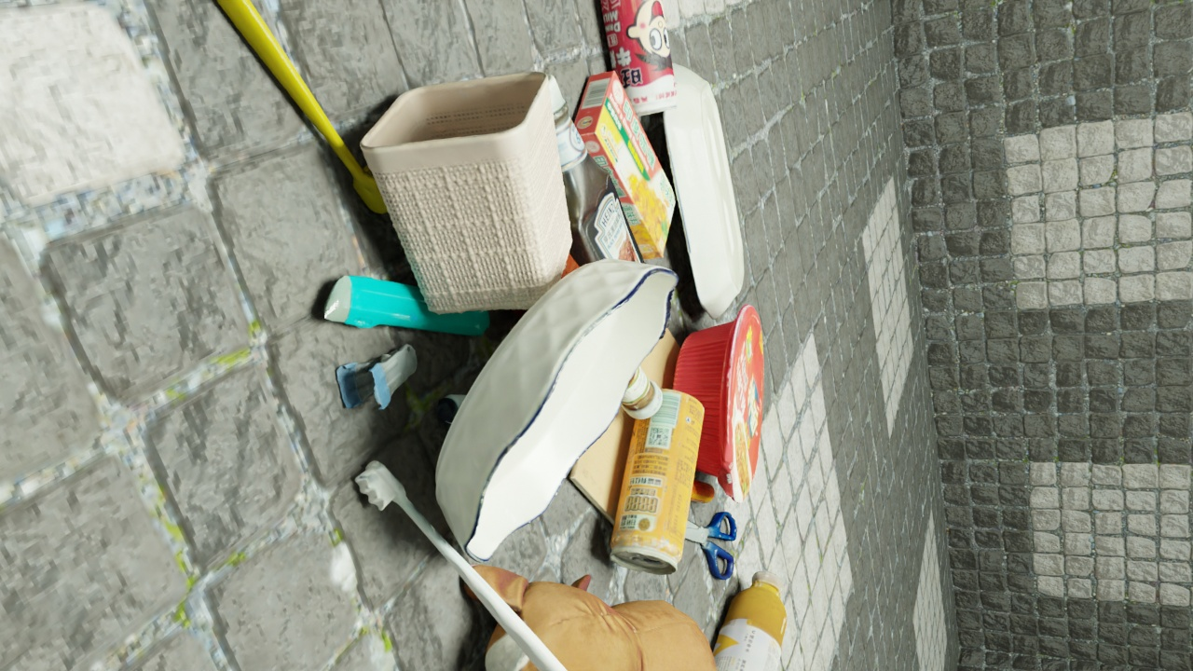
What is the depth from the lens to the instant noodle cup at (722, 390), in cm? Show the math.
Edges: (745, 304), (737, 501)
True size across the view: about 19.5 cm
Size in the image = sqrt((745 - 737)^2 + (501 - 304)^2) = 197 px
Focal length: about 860 px
Distance = focal length * true size / size in the image = 860 * 19.5 / 197 = 85.1 cm
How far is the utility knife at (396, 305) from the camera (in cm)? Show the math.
Edges: (328, 295), (489, 326)
True size across the view: about 9.6 cm
Size in the image = sqrt((489 - 328)^2 + (326 - 295)^2) = 164 px
Distance = focal length * true size / size in the image = 860 * 9.6 / 164 = 50.3 cm
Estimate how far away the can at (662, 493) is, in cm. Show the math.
Edges: (677, 390), (642, 570)
True size across the view: about 15.2 cm
Size in the image = sqrt((677 - 642)^2 + (570 - 390)^2) = 183 px
Distance = focal length * true size / size in the image = 860 * 15.2 / 183 = 71.4 cm
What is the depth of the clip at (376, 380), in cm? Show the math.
Edges: (339, 391), (417, 365)
True size across the view: about 4.6 cm
Size in the image = sqrt((417 - 339)^2 + (391 - 365)^2) = 82 px
Distance = focal length * true size / size in the image = 860 * 4.6 / 82 = 48.2 cm
